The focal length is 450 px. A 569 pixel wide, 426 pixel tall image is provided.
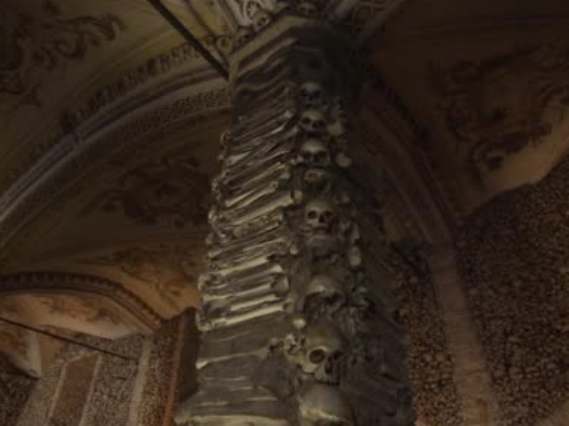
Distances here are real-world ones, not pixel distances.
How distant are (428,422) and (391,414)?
235 cm

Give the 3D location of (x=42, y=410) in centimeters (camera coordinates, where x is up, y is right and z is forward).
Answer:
(-351, -430, 790)

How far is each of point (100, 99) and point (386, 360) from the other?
10.0 feet

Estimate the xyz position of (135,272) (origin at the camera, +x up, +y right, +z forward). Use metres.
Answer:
(-0.77, -1.92, 5.77)

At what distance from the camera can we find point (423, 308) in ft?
12.0

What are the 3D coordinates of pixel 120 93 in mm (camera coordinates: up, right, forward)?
(877, -1204, 3290)

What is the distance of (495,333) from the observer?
10.5 feet

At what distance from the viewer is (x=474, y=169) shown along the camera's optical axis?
3820mm

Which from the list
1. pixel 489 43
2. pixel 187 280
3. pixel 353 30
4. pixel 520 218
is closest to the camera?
pixel 353 30

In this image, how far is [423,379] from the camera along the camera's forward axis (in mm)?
3342

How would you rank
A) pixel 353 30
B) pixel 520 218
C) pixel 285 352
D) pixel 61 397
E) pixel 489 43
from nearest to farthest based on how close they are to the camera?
pixel 285 352, pixel 353 30, pixel 489 43, pixel 520 218, pixel 61 397

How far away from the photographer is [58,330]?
8064mm

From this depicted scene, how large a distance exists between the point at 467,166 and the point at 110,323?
548cm

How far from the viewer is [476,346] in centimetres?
323

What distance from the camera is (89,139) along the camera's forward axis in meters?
3.53

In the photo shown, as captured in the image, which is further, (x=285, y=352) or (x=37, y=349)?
(x=37, y=349)

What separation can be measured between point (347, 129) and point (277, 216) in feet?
1.52

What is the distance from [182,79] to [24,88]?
151cm

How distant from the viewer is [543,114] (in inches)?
135

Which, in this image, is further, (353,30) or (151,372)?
(151,372)

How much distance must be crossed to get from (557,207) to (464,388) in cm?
149

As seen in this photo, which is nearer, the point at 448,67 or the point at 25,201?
the point at 448,67

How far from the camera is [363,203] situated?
60.3 inches
